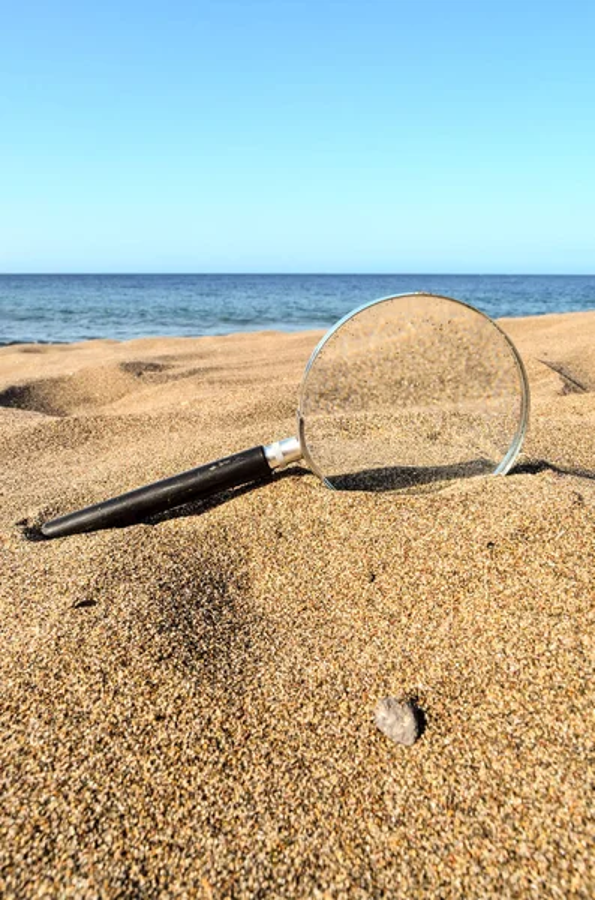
<question>Looking at this photo, what's the depth of the black handle? (in meters)</question>
<answer>Approx. 0.350 m</answer>
<question>For this image, determine the depth of the magnifying glass. (in meters)</question>
<answer>Approx. 0.377 m</answer>
<question>The surface at [424, 534] or the surface at [239, 752]: which one is farther away from the camera?</question>
<answer>The surface at [424, 534]</answer>
<question>Tell me the distance between the camera and the surface at [285, 741]. (in meters)</question>
<answer>Approx. 0.248 m</answer>
<question>At what distance from the camera does the surface at [140, 761] appear? (in meters)</question>
<answer>Approx. 0.240 m</answer>
